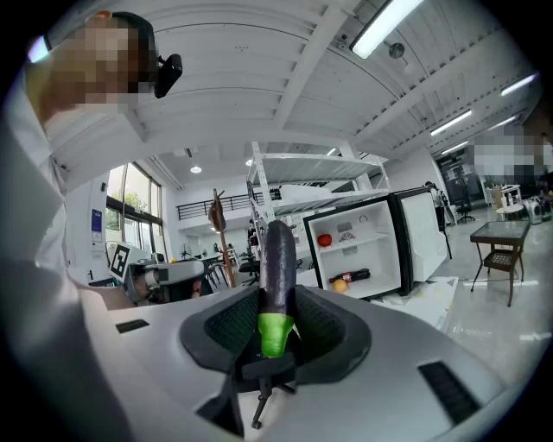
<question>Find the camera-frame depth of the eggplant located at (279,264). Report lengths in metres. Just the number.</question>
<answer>0.12</answer>
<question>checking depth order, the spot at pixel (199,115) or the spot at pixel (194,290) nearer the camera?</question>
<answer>spot at pixel (194,290)</answer>
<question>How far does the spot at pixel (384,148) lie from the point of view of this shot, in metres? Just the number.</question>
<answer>2.81</answer>
